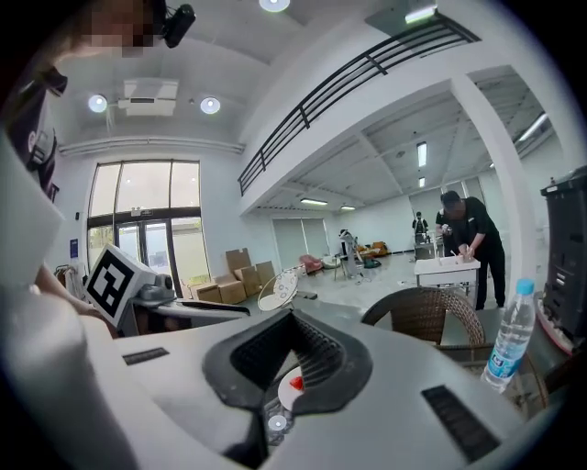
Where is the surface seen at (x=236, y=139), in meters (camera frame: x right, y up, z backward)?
(-1.952, 3.398, -3.853)

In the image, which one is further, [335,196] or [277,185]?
[335,196]

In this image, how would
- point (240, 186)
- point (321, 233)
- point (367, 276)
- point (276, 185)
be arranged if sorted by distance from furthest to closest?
point (321, 233) → point (240, 186) → point (367, 276) → point (276, 185)

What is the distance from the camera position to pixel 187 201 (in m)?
3.343

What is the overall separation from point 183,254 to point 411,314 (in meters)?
4.408

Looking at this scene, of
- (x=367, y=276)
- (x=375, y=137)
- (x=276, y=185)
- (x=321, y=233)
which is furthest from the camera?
(x=321, y=233)

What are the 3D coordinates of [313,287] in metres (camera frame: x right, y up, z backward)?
(0.517, -1.305, -3.670)

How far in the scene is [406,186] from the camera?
4147 mm

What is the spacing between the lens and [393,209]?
4.995 m

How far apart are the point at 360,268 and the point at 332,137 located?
13.325 ft

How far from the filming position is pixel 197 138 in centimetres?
315.0

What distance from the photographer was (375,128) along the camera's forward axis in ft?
5.442

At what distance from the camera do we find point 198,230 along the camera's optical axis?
348.5 cm

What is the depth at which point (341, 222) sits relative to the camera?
262.28 inches

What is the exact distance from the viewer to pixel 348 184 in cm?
378.3

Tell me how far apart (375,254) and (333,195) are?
3063 mm

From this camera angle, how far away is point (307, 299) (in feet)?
7.674

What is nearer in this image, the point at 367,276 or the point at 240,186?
the point at 367,276

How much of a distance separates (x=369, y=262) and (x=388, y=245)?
1885 millimetres

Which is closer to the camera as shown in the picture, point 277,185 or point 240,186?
point 277,185

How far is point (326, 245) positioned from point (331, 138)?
5.465m

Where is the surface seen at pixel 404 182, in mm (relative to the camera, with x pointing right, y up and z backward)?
(3717, 1952, -3737)

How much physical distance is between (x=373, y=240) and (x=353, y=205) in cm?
184.4
